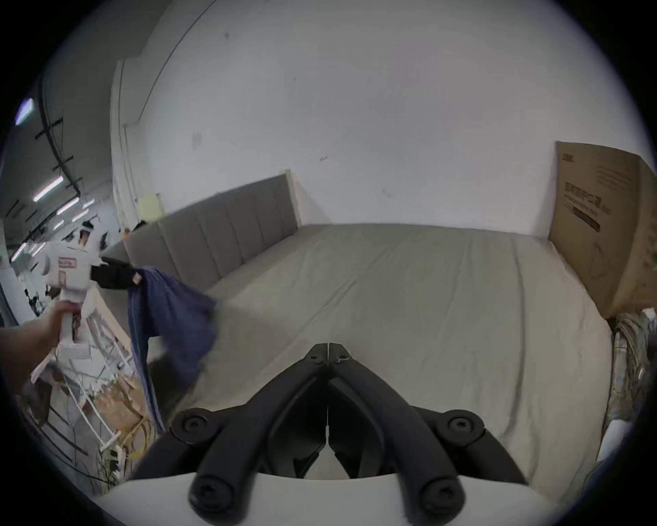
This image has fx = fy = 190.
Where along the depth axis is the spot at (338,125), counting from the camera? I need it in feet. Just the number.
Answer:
2.8
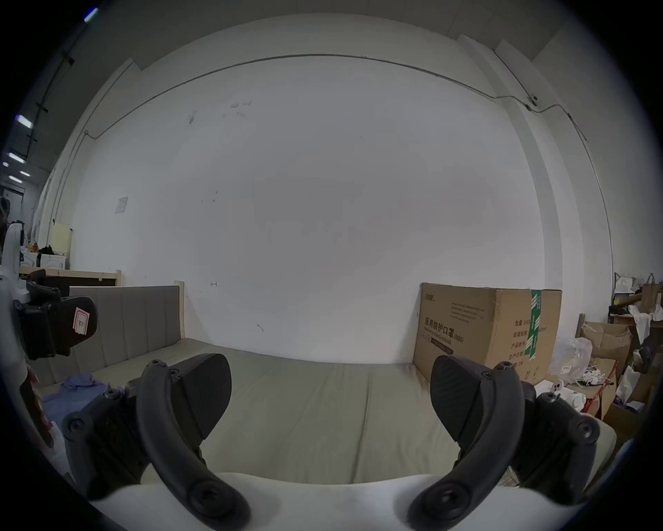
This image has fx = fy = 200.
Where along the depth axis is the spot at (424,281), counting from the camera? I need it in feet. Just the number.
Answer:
3.5
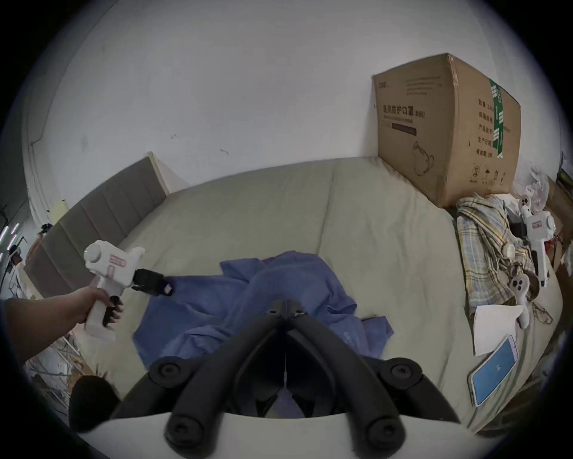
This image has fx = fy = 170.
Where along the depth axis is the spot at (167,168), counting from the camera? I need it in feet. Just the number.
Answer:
3.3
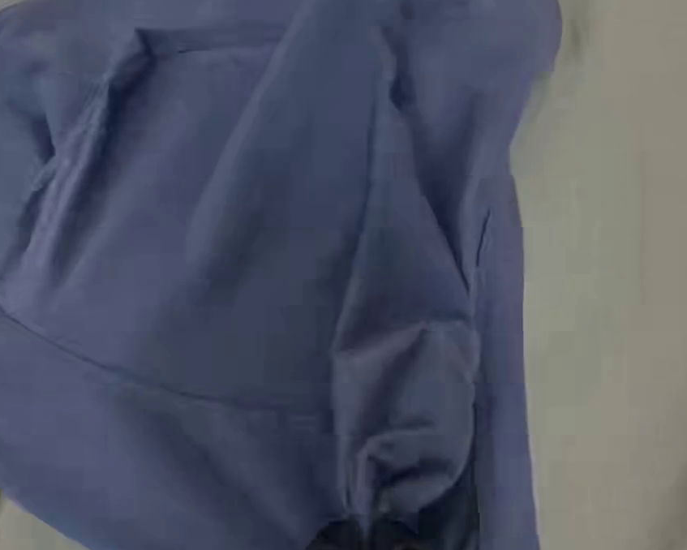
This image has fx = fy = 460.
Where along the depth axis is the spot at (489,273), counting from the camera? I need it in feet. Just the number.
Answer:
0.5
